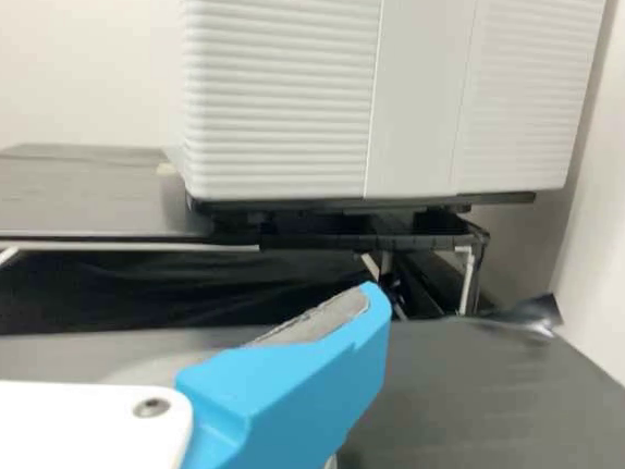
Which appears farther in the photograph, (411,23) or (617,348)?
(617,348)

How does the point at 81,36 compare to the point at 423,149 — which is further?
the point at 81,36

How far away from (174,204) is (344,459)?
1.311 ft

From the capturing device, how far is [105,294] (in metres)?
0.703

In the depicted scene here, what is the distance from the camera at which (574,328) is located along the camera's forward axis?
0.447m

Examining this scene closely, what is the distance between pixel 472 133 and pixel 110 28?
861 millimetres

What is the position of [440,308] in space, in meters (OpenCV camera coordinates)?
(0.133, 0.077, 0.515)

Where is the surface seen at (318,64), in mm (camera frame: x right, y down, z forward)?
(4, -115, 332)

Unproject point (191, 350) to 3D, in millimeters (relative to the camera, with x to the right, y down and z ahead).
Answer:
(-56, 54, 227)

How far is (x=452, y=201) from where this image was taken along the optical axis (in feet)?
1.349

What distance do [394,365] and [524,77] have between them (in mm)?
268

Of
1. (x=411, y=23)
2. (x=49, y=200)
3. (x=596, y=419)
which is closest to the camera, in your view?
(x=596, y=419)

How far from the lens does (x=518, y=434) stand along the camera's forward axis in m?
0.174

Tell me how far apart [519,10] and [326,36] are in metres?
0.145

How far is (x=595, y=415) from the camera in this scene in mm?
185

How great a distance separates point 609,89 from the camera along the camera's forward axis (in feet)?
1.295

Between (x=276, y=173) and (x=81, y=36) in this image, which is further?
(x=81, y=36)

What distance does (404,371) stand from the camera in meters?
0.209

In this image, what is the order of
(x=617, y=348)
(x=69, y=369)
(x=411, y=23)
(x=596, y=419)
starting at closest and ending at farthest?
(x=596, y=419)
(x=69, y=369)
(x=411, y=23)
(x=617, y=348)

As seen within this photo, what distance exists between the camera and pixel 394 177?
37.0cm

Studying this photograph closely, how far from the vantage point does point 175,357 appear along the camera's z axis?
0.716ft

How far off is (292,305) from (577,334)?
34.6cm

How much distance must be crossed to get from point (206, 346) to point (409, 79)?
0.234 m
